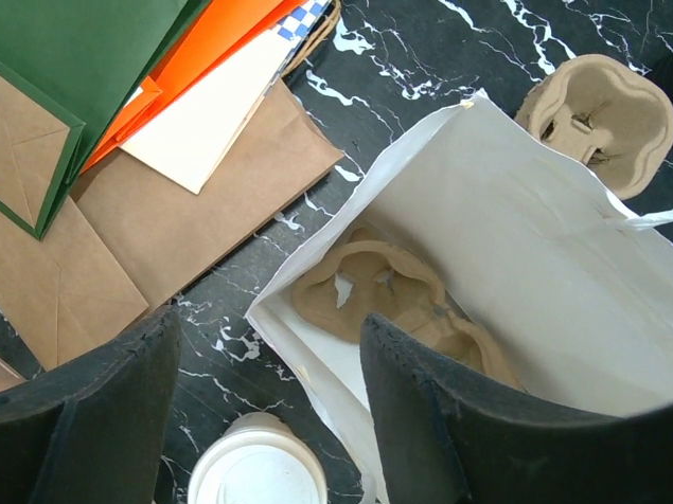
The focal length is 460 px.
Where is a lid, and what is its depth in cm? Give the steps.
Location: (257, 471)
Edge pixels: (195, 467), (320, 467)
Span in the image = 320 - 195 = 125 px
Real span ≈ 8.0 cm
Depth = focal length * real span / span in the image = 460 * 8.0 / 125 = 29.4 cm
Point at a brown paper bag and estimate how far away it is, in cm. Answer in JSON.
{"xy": [170, 230], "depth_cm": 37.9}
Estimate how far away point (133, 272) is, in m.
0.38
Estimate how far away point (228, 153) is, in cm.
38.0
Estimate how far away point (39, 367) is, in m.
0.40
